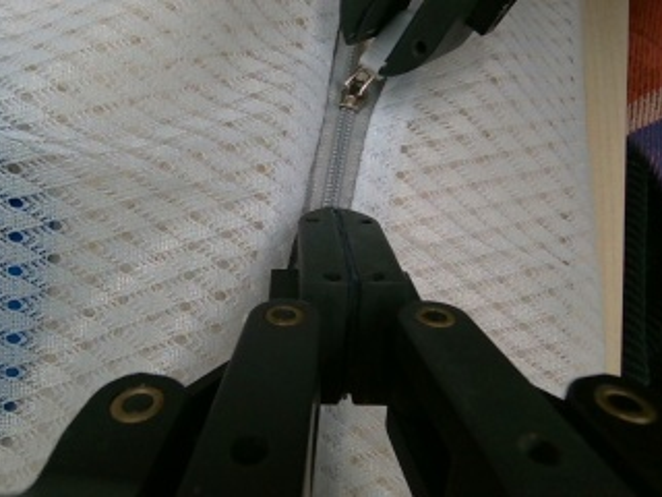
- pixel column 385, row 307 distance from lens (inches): 2.9
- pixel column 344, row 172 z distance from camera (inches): 4.6
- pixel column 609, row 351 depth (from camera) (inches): 4.9
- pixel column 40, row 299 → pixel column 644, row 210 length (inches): 6.6
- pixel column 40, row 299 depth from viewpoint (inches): 3.6
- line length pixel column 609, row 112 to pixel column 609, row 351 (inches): 2.9
